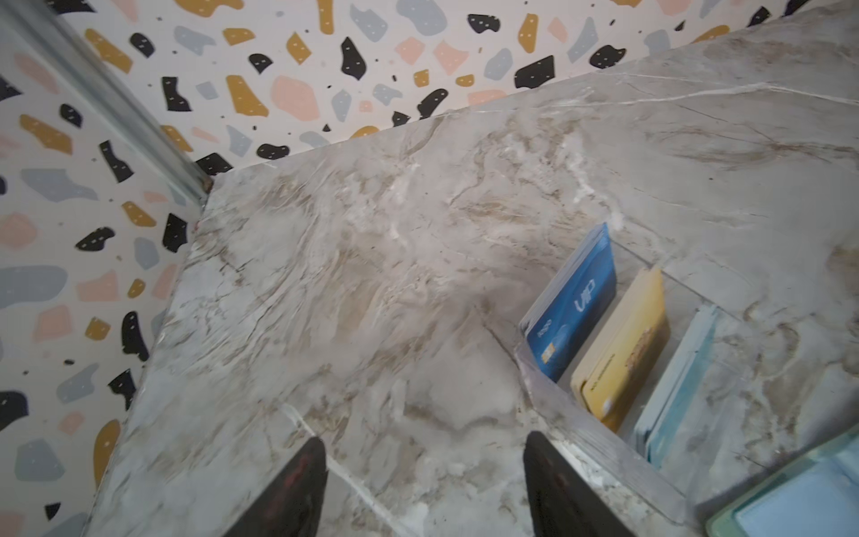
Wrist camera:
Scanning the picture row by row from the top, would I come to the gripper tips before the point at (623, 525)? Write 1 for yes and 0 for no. 1
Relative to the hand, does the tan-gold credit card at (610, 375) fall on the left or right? right
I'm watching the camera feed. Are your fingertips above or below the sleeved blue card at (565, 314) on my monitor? below
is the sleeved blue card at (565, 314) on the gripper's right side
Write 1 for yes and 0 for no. 1
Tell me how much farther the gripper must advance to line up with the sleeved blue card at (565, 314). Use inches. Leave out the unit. 3.6
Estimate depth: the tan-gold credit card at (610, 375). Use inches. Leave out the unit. 6.7
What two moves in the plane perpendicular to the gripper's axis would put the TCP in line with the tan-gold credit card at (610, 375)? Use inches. 4.2 to the right; 1.2 down
